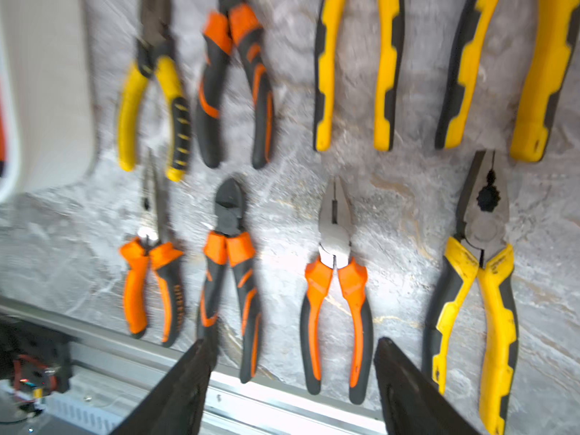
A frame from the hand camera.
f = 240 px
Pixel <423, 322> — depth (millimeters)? 177
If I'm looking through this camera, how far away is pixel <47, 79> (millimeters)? 185
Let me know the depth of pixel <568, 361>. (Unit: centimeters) 15.5
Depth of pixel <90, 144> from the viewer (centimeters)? 22.7
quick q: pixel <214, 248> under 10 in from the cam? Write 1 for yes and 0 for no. 1
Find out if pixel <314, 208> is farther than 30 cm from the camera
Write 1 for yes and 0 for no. 0
